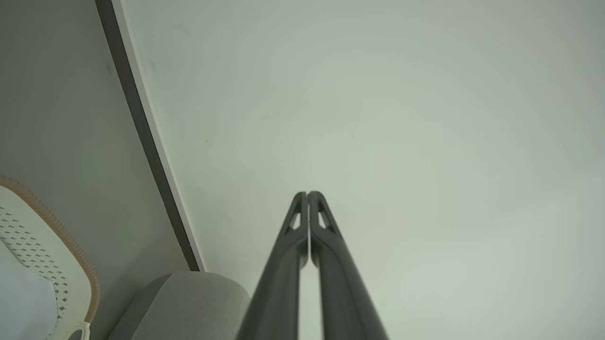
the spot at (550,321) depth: 1046 mm
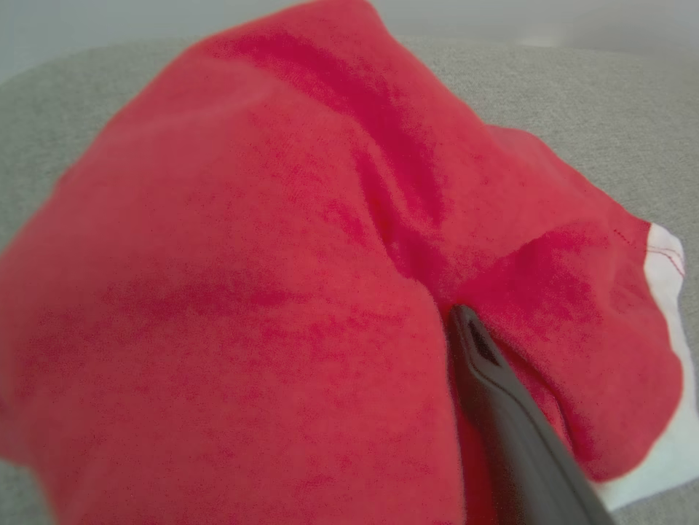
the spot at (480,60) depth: 169 mm
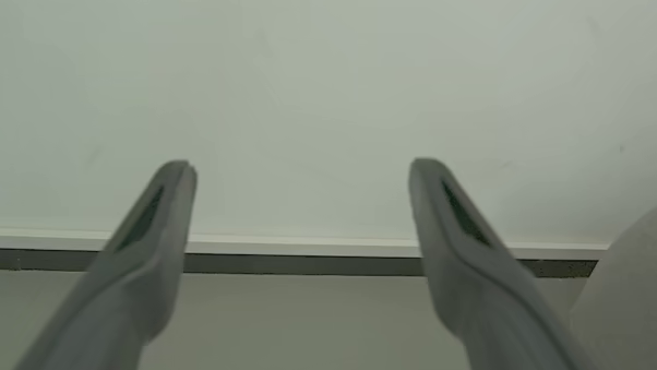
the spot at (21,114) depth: 625 mm
